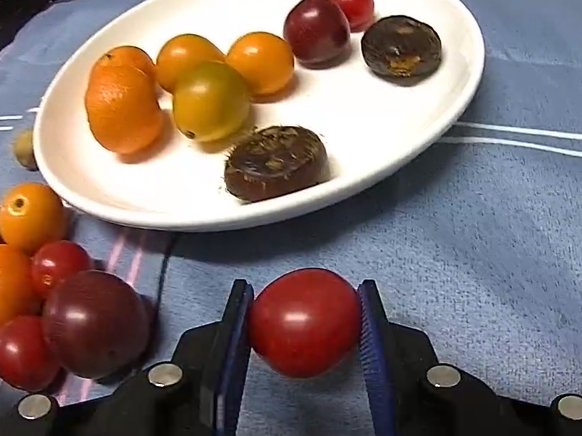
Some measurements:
In image coordinates, is the white plate at (372,123) located right or left of the yellow fruit at (210,97)? Return JSON.
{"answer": "right"}

the move from the white plate at (372,123) to the red tomato at (304,315) in camera left/right, up/down, forward/back? I need it in cm. A rough figure will do. Positive means right and down and forward. Return JSON.
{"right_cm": -3, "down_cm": 6, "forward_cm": -11}

To be at the red tomato at (304,315), must the yellow fruit at (210,97) go farther from the camera or closer to it? Return JSON.
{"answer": "closer"}

When the red tomato at (304,315) is moved to the yellow fruit at (210,97), is the motion up or down in the image? Return JSON.
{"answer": "up"}

Is the yellow fruit at (210,97) narrower than 2.1 cm or not? Return JSON.
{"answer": false}

